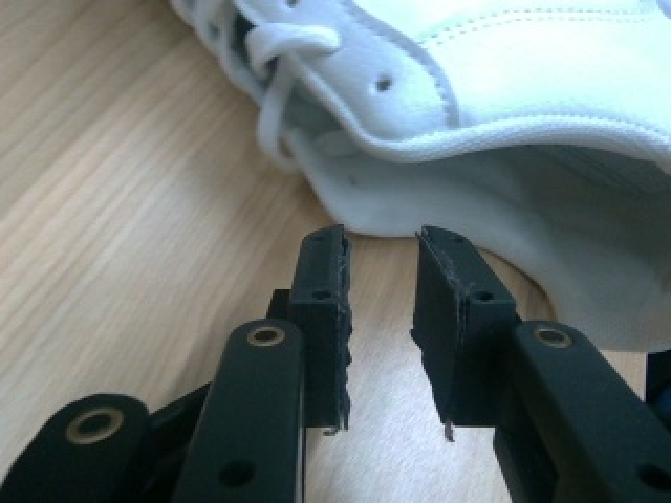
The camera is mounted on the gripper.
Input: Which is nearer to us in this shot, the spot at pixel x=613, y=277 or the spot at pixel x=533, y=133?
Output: The spot at pixel x=533, y=133.
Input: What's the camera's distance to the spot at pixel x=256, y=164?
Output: Approx. 6.6 inches.
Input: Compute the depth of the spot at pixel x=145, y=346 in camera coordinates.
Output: Approx. 5.1 inches.
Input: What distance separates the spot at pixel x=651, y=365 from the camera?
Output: Approx. 9.2 inches.
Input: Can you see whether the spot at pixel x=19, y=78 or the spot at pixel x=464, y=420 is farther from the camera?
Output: The spot at pixel x=19, y=78.
